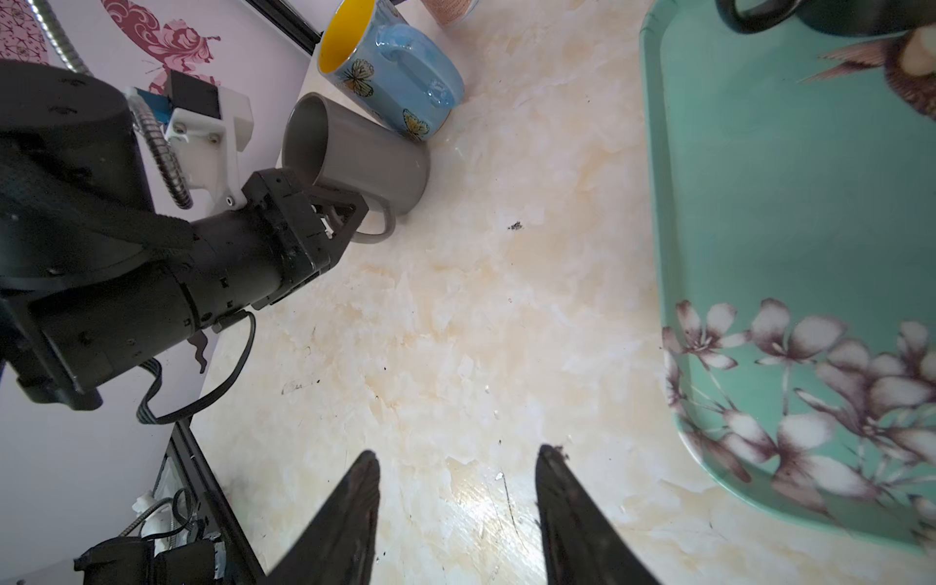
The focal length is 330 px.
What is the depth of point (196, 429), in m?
0.562
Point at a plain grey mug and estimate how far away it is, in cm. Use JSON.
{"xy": [342, 153], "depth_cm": 27.5}
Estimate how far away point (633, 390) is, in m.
0.201
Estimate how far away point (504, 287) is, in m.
0.270
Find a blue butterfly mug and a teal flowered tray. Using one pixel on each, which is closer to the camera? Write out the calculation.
Blue butterfly mug: at (381, 62), depth ≈ 28.4 cm
Teal flowered tray: at (794, 157), depth ≈ 17.7 cm
Depths: 17.7 < 28.4
Closer: teal flowered tray
